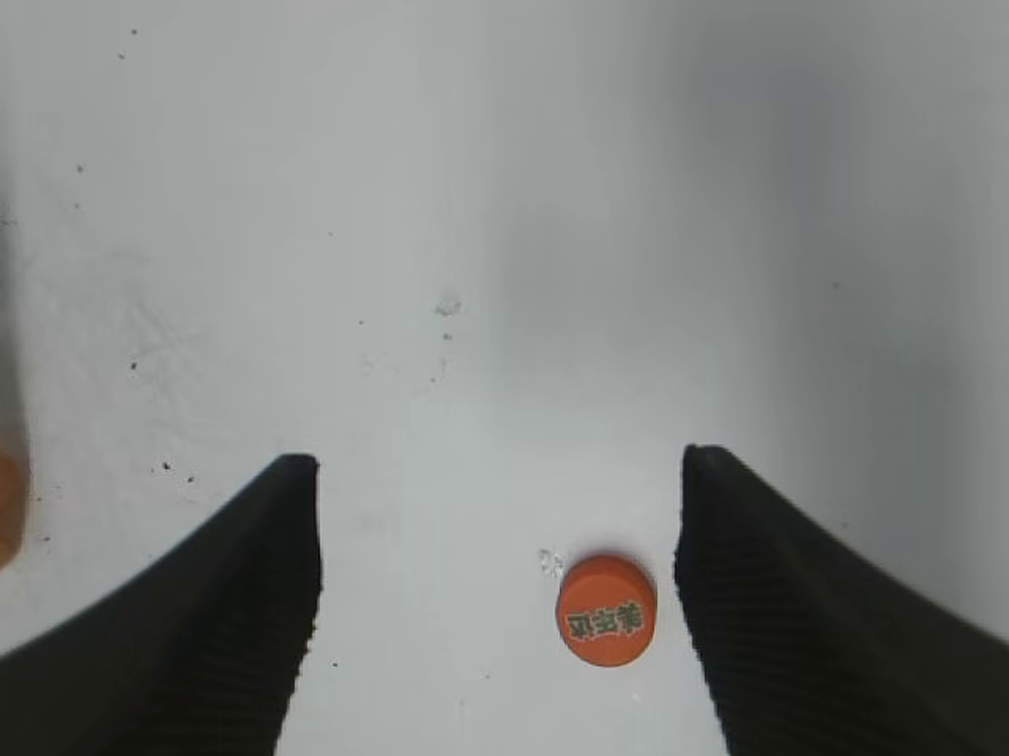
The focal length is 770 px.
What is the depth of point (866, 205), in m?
0.210
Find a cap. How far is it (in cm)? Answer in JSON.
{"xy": [607, 602], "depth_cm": 22.4}
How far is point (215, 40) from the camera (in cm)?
24.5
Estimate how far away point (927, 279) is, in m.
0.209
